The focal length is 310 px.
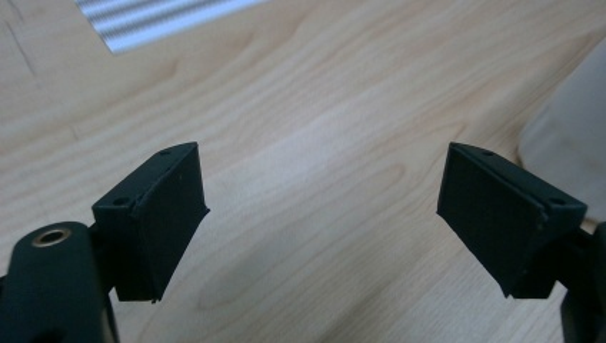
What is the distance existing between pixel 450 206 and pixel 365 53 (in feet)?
0.428

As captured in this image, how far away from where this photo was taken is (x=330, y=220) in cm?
13.0

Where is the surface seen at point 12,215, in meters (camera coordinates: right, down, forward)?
(-0.117, 0.017, 0.124)

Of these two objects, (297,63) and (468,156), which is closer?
(468,156)

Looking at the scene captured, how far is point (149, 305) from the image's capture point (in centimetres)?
10.8

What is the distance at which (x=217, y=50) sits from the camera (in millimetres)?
187

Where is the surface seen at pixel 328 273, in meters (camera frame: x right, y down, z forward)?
(0.009, 0.039, 0.118)

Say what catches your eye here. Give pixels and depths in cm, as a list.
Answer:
- white cup (570, 135): 12.3 cm
- striped mat (153, 17): 20.3 cm

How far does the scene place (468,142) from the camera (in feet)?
0.515

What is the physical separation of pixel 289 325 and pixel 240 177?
0.064 metres

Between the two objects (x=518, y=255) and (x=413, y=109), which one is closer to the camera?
(x=518, y=255)

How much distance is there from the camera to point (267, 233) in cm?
12.5

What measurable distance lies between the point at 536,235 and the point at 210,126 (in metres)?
0.135

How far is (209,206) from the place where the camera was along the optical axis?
0.428 ft

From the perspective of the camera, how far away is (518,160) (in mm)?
152

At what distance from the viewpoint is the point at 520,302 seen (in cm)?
11.5

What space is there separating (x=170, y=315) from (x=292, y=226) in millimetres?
54

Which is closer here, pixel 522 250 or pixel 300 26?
pixel 522 250
